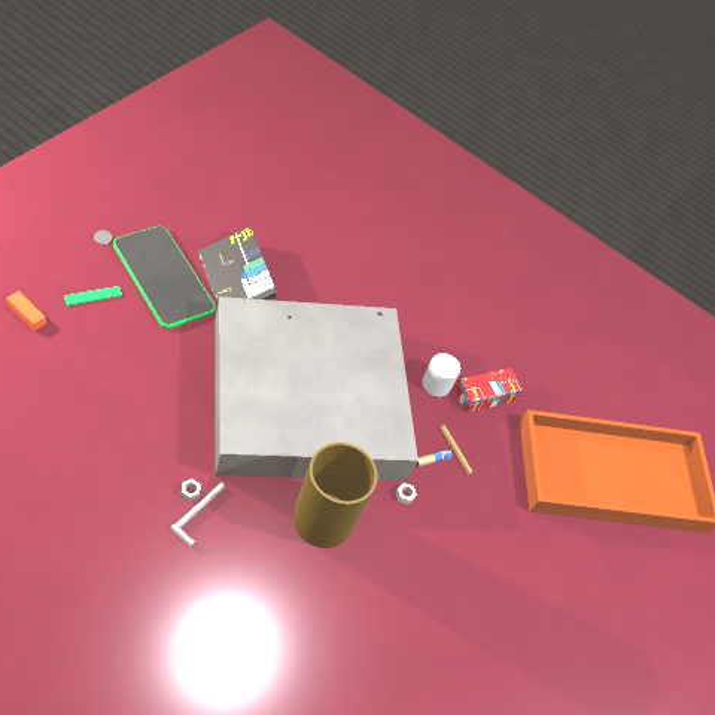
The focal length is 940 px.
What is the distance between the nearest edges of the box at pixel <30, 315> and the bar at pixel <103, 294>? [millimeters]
34
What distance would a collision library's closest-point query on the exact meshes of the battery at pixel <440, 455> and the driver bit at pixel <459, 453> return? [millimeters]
7
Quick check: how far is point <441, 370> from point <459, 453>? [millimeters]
101
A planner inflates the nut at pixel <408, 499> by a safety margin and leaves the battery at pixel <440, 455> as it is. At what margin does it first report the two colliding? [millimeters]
30
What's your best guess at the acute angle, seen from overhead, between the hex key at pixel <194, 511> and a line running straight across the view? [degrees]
52
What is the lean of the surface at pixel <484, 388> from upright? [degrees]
90
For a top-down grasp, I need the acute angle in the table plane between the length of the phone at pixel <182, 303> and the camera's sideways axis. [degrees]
57
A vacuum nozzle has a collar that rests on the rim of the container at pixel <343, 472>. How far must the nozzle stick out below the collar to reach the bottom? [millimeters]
104
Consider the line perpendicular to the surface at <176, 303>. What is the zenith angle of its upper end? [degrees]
0
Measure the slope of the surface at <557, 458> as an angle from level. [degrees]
0
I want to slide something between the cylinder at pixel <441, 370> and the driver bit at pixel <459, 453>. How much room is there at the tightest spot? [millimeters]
43
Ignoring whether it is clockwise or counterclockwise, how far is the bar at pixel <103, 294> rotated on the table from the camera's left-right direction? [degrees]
23
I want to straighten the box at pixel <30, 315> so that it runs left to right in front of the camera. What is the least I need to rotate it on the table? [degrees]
42
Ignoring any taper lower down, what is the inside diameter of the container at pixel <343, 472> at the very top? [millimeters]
64
